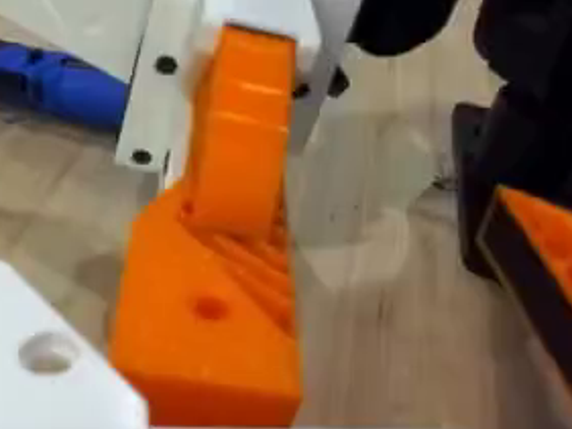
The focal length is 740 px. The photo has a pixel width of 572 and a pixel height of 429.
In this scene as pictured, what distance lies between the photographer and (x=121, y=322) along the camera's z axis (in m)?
0.151

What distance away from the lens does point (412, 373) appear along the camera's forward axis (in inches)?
15.30

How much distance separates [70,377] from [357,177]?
0.406m

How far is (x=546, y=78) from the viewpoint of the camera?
0.412m

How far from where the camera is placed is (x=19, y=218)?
1.348 feet

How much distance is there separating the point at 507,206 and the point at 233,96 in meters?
0.076

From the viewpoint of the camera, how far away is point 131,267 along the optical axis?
0.164 metres

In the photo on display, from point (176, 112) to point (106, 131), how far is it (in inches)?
9.79

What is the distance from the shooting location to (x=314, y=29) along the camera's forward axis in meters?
0.213

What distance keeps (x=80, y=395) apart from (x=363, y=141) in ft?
1.481

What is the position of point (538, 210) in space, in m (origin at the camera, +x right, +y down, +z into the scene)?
(0.062, -0.001, 0.202)

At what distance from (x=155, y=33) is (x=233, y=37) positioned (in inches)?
2.74

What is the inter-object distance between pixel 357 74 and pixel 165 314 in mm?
511

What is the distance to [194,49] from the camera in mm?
212

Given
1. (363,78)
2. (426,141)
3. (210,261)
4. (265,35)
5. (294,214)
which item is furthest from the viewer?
(363,78)

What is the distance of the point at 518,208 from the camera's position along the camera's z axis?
20.3 cm

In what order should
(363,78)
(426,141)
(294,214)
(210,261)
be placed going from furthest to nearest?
(363,78) > (426,141) > (294,214) > (210,261)

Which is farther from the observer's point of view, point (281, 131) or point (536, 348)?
point (536, 348)

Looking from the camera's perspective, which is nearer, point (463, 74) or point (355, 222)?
point (355, 222)

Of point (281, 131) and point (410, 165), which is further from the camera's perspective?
point (410, 165)

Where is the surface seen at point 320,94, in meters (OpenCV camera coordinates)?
(0.012, -0.044, 0.278)

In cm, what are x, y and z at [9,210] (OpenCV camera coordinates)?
(-16.1, -0.2, 41.3)

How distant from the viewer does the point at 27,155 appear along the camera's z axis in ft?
1.507
